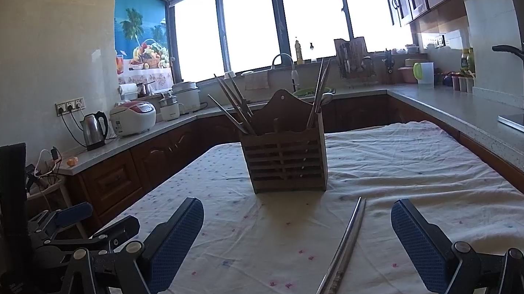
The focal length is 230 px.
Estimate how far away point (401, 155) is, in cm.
48.3
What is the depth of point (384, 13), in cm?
182.2
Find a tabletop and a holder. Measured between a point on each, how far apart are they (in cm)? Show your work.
Tabletop: pixel (456, 197), depth: about 27.6 cm
Holder: pixel (288, 155), depth: about 39.7 cm
Offset across the image: about 27.0 cm
Depth offset = 39.7 - 27.6 = 12.1 cm
Total distance = sqrt(offset across the image^2 + depth offset^2) = sqrt(27.0^2 + 12.1^2) = 29.6 cm
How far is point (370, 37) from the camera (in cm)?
196.6
